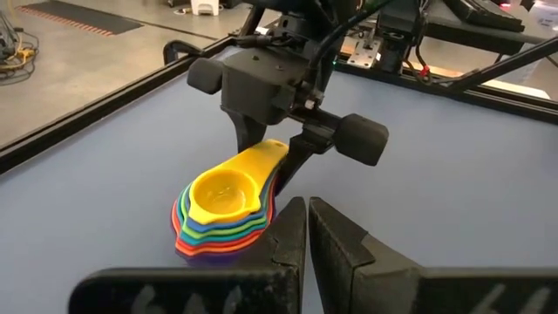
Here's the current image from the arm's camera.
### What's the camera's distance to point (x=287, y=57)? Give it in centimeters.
approx. 22.3cm

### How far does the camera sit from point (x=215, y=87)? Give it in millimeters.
approx. 257mm

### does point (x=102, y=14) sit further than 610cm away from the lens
no

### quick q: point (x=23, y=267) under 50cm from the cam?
yes

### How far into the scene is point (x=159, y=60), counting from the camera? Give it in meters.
approx. 2.847m

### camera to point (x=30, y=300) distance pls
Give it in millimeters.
approx. 219mm

